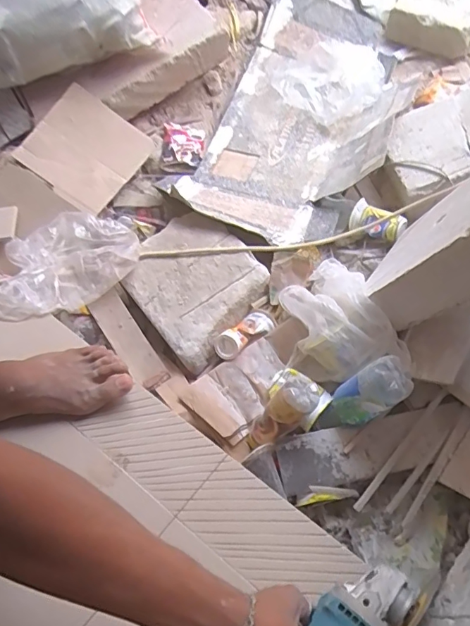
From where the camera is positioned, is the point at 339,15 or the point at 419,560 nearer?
the point at 419,560

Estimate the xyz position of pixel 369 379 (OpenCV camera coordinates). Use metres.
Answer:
(0.172, 0.085, 0.574)

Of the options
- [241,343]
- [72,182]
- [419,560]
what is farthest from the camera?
[72,182]

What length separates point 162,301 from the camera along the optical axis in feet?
2.50

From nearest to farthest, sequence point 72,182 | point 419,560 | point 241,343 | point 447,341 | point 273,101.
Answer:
point 419,560 → point 447,341 → point 241,343 → point 72,182 → point 273,101

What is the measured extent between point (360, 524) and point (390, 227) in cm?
48.2

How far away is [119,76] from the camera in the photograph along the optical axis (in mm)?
921

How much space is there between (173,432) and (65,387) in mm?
156

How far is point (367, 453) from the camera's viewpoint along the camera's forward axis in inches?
24.34

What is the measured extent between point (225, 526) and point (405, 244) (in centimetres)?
46.8

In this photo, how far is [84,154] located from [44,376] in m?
0.46

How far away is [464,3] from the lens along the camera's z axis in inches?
37.74

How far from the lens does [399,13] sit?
100.2 centimetres

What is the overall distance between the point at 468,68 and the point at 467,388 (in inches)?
30.66

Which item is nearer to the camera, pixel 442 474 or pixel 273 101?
pixel 442 474

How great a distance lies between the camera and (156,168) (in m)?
0.97

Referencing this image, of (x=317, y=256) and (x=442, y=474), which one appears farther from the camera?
(x=317, y=256)

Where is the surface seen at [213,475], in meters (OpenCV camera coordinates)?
(-0.027, 0.212, 0.594)

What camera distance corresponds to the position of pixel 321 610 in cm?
44.2

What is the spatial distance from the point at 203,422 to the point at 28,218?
0.52 meters

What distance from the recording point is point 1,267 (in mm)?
880

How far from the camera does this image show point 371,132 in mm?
850

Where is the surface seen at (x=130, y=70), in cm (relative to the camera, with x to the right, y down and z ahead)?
(-19.2, -45.1, 91.7)
